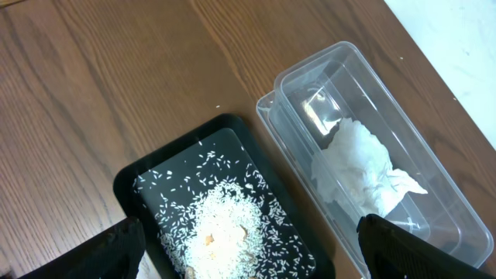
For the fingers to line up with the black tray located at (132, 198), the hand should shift 6 inches left.
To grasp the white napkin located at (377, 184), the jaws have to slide right.
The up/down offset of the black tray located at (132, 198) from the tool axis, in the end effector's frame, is 6 inches down.
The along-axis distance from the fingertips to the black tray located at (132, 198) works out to 8 inches.
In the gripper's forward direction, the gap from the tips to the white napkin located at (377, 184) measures 9 inches.
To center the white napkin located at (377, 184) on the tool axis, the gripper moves 7 inches right and 6 inches down.
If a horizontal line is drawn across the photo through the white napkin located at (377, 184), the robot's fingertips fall below it.
